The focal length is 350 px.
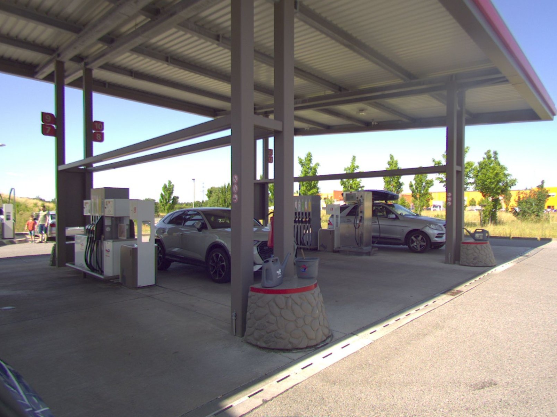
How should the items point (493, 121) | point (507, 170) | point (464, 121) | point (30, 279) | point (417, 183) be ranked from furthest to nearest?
point (417, 183) > point (507, 170) > point (493, 121) > point (464, 121) > point (30, 279)

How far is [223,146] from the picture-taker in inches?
222

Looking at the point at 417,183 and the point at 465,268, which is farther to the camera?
the point at 417,183

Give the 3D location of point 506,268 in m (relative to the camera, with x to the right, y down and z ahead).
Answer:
(5.50, 1.40, 8.21)

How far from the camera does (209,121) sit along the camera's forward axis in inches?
174

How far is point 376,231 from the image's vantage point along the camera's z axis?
12.3 meters

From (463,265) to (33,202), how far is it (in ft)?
233

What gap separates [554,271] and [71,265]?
40.8 ft

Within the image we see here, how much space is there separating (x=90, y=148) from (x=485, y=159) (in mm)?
24976

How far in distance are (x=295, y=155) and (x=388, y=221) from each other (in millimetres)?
8438

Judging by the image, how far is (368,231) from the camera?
1115cm

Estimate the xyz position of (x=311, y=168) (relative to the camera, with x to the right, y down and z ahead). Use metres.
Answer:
(3.05, -3.59, 31.52)

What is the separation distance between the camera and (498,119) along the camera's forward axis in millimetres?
12949

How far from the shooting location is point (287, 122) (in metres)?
4.39

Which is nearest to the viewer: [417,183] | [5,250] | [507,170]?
[5,250]

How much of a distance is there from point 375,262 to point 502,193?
2422 centimetres

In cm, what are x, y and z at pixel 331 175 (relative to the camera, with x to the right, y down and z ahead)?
(180, -108, 1167)

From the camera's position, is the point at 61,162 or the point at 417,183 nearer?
the point at 61,162

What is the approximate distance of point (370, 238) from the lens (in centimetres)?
1110

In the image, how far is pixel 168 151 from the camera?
6608mm

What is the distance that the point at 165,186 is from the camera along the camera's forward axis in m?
40.0

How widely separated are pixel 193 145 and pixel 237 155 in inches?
90.8

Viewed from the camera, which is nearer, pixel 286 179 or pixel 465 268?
pixel 286 179
